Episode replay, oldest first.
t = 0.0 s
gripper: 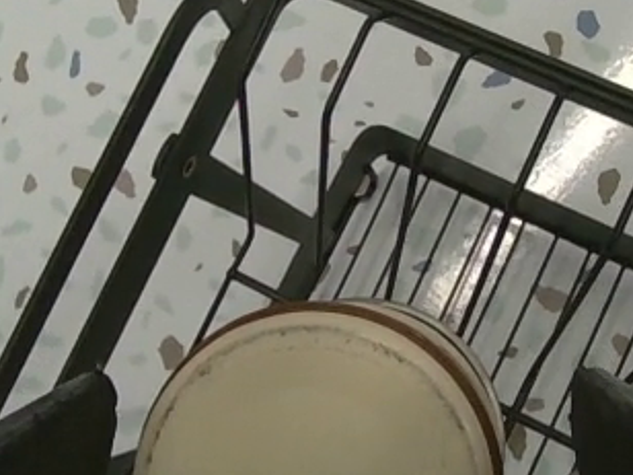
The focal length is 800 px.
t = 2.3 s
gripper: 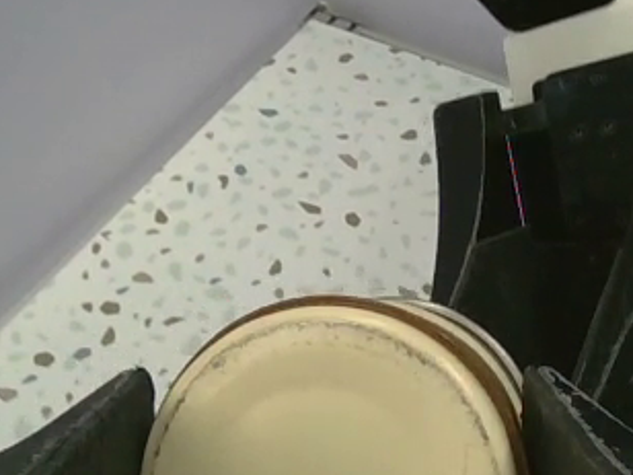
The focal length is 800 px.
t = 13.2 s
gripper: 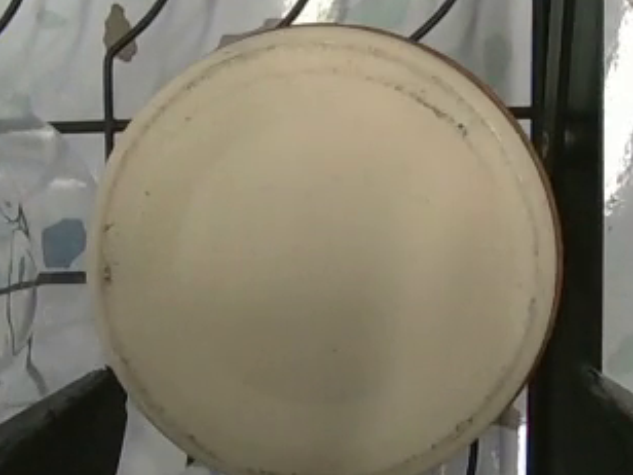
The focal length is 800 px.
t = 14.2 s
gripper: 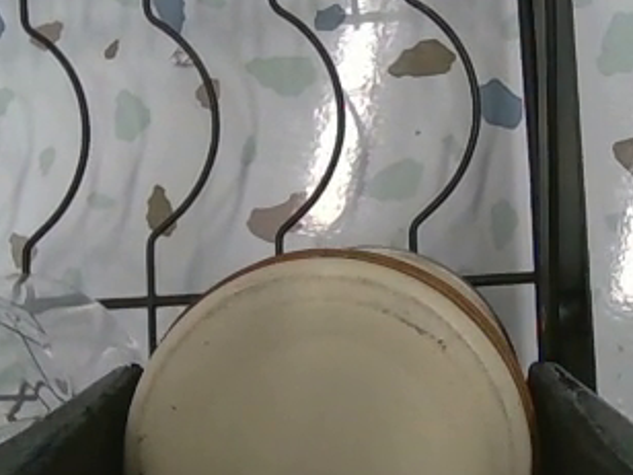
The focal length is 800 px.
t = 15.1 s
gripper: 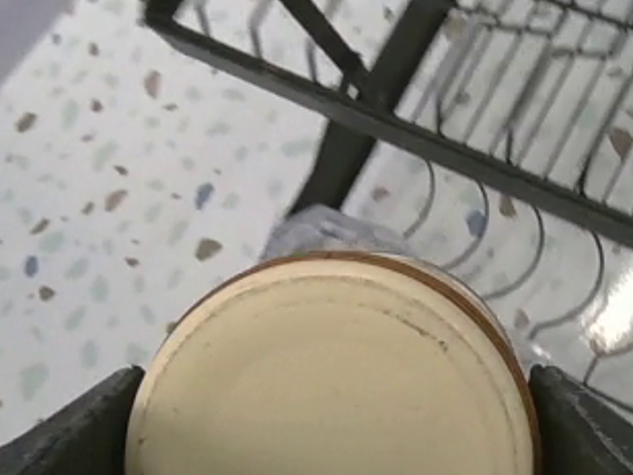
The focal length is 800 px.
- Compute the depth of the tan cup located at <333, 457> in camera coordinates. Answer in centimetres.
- 12.4 centimeters
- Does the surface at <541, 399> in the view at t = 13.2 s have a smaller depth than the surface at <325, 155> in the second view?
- yes
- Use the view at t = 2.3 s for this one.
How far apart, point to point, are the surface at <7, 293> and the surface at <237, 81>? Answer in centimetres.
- 34.4 centimeters
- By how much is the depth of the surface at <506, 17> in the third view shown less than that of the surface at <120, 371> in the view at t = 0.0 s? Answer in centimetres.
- 24.2 centimeters
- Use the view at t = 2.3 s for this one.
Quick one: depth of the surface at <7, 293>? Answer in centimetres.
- 75.1 centimeters
